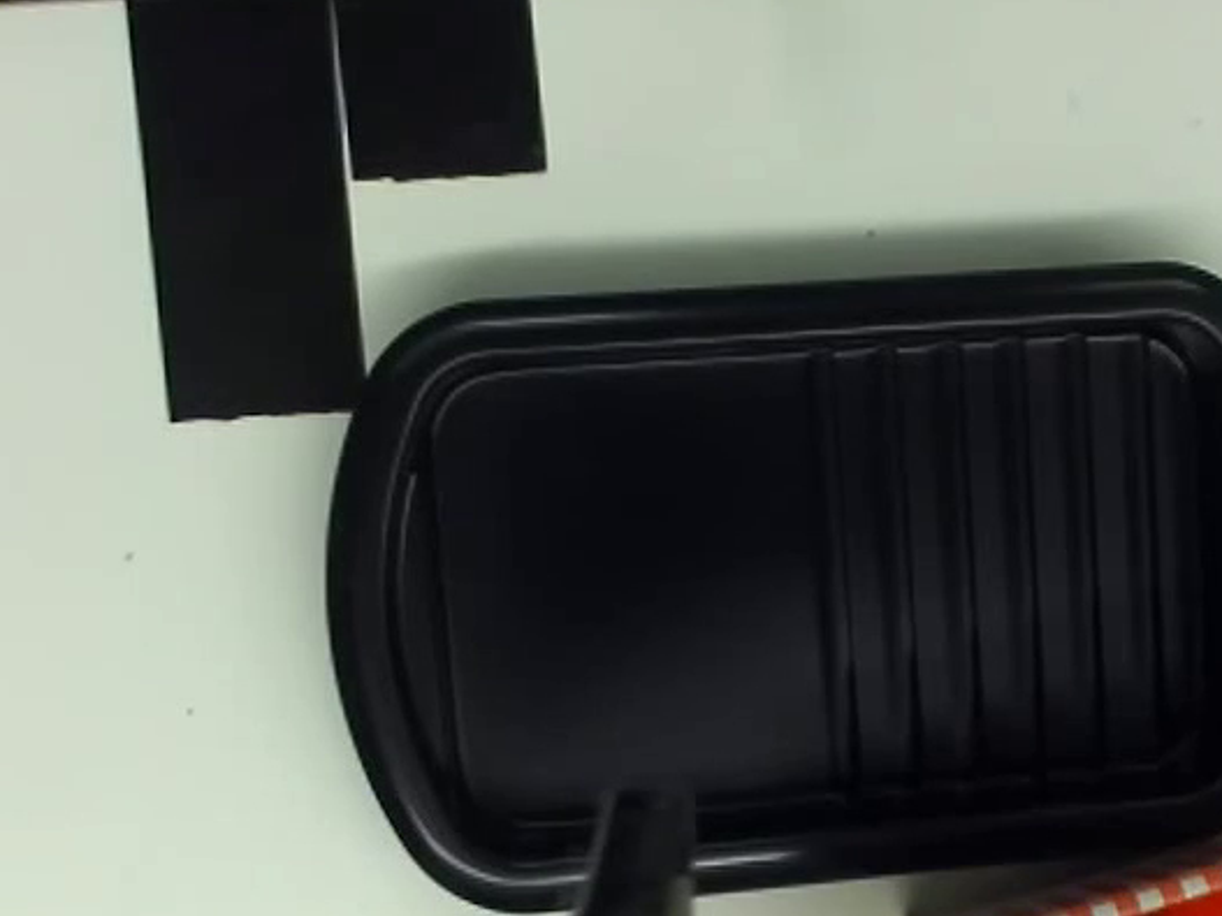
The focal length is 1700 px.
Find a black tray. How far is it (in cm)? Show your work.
Position in the image: (842, 557)
Opposite edges: (805, 289), (851, 876)
Size in pixels = sqrt((851 - 805)^2 + (876 - 289)^2) = 589 px
Real size ≈ 15.6 cm
Depth = focal length * real size / size in pixels = 1700 * 15.6 / 589 = 45.0 cm
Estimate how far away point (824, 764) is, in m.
0.471
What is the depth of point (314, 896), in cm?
45.7
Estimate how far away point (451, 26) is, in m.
0.435
